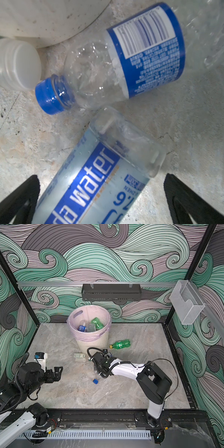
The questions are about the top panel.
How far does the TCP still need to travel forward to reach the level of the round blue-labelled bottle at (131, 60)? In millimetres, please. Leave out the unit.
24

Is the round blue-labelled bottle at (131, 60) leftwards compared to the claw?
Nope.

